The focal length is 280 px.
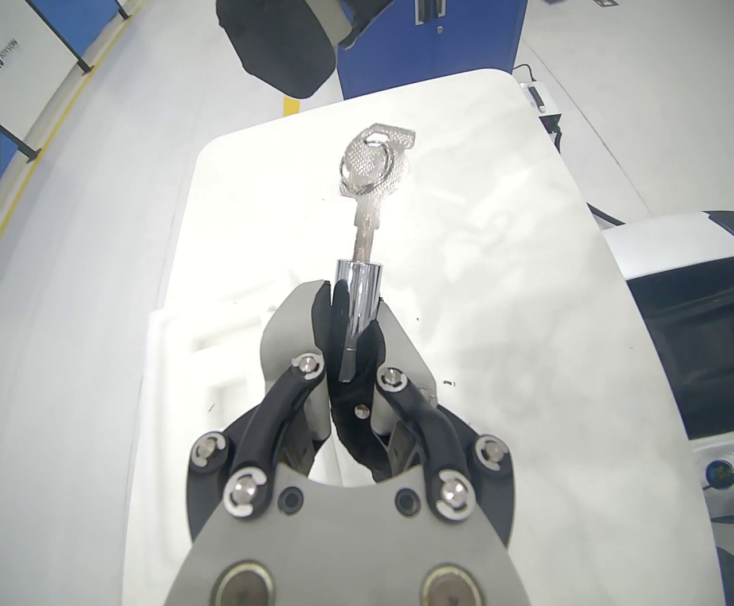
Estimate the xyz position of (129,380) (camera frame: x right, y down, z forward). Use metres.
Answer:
(-0.932, 0.303, 1.112)

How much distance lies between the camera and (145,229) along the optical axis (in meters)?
1.438

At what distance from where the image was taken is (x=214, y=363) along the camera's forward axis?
325 millimetres

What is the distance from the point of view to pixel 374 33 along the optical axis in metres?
0.808

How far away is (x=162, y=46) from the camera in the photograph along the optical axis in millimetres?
2404

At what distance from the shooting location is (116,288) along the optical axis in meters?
1.325

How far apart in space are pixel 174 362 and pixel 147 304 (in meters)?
1.163

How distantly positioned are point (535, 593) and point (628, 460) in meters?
0.143

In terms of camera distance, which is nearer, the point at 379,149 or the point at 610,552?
the point at 379,149

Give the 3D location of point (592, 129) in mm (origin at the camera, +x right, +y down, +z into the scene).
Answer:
(1025, -758, 1080)

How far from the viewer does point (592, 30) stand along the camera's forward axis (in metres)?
1.320

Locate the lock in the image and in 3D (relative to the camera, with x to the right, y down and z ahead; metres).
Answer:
(360, 287), at (0.004, -0.008, 0.105)

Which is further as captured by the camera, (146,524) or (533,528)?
(146,524)

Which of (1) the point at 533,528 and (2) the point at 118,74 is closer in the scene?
(1) the point at 533,528

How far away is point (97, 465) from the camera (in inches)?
39.72

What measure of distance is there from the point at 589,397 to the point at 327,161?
475mm

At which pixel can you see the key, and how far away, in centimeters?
(373,166), 10.1 centimeters

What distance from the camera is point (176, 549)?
25.2 centimetres

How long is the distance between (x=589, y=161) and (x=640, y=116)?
0.389 m
